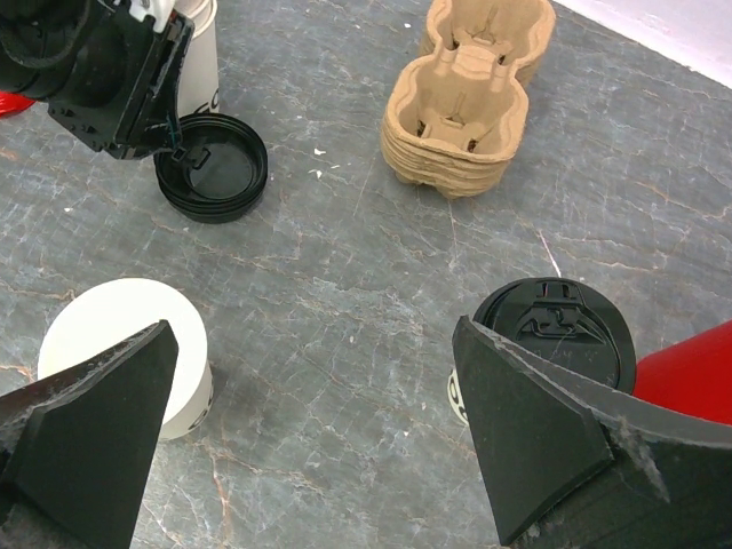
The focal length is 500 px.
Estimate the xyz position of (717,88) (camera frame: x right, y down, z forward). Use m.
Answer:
(0.371, -0.197, 0.559)

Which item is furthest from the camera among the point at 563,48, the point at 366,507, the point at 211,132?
the point at 563,48

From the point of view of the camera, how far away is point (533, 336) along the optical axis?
0.916 ft

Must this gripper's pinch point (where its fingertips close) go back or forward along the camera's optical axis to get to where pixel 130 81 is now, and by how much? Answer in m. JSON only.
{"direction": "forward", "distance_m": 0.126}

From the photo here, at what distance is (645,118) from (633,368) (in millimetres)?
357

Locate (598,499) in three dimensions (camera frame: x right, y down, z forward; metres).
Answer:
(0.035, 0.034, 0.077)

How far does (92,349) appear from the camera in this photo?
0.252 meters

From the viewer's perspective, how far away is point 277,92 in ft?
1.602

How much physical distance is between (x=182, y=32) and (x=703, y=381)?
38.5 cm

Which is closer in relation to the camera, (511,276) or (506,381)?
(506,381)

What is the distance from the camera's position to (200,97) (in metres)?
0.425

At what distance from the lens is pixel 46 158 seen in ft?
1.392

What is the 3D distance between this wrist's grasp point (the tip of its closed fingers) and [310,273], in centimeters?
26.1

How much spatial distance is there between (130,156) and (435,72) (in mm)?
257

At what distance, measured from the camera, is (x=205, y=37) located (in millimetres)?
375

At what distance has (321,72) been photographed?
0.506 metres

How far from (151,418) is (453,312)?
12.23 inches

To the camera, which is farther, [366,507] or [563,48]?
[563,48]

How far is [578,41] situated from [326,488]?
21.04 inches

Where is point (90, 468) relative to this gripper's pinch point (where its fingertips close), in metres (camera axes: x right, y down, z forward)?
(-0.037, 0.020, -0.059)

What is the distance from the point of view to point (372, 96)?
499 millimetres

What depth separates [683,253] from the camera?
18.13 inches

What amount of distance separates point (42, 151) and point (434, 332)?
1.267 feet

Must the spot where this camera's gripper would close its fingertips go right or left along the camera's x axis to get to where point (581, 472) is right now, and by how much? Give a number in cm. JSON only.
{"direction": "right", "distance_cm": 5.0}

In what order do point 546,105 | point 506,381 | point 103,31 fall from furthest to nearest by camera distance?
point 546,105
point 103,31
point 506,381

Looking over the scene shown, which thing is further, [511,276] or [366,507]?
[511,276]

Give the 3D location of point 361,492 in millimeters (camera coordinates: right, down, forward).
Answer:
(-4, 150, 341)
